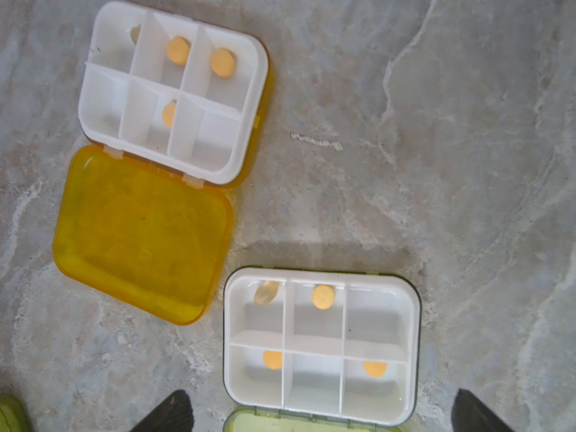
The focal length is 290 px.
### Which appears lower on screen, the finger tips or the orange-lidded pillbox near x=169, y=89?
In the 2D image, the finger tips appear lower than the orange-lidded pillbox near x=169, y=89.

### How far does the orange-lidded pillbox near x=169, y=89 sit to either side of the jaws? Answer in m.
About 0.076 m to the left.

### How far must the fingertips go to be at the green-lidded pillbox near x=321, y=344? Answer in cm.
I'd put it at 5.6 cm.

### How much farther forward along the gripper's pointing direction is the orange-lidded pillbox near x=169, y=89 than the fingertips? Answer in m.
0.099 m or so.

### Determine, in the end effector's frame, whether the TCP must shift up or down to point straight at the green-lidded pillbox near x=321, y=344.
It's down.

